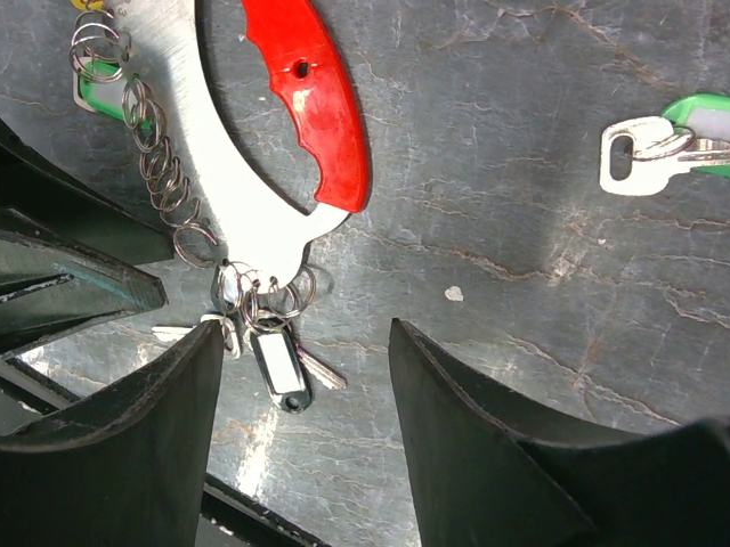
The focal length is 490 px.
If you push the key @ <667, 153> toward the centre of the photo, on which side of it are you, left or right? right
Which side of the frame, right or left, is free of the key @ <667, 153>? left
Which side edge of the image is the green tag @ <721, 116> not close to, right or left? left
